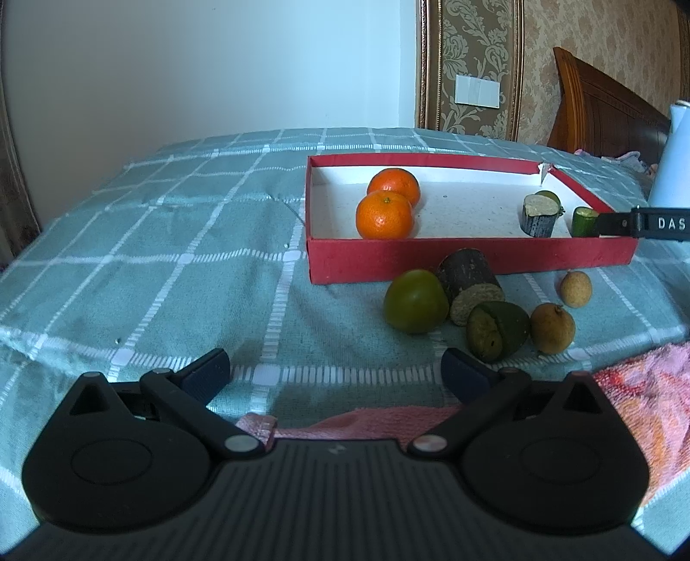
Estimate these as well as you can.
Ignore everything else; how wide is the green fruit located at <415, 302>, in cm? Approximately 3.3 centimetres.
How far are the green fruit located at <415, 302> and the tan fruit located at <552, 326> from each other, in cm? Approximately 7.7 centimetres.
